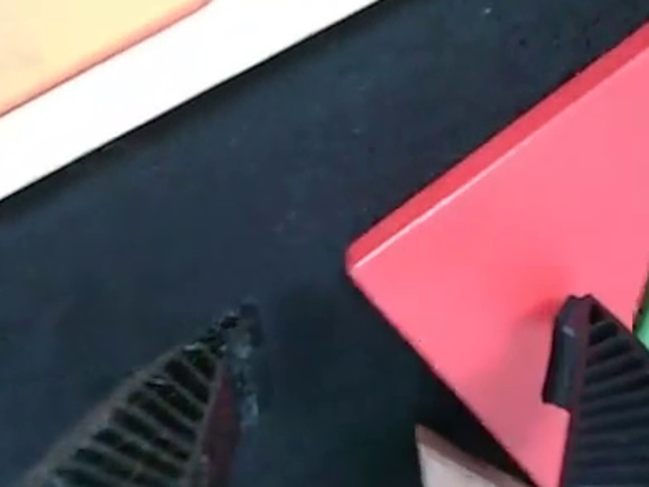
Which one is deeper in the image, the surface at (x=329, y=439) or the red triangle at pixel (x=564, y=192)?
The surface at (x=329, y=439).

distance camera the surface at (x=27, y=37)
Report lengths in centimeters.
10.4 centimeters.

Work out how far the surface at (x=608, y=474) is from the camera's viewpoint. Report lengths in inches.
3.5 inches.

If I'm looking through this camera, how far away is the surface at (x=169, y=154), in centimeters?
11.9 centimeters.

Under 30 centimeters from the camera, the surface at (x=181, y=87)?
Yes.

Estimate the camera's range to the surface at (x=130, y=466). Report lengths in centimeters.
9.2 centimeters.

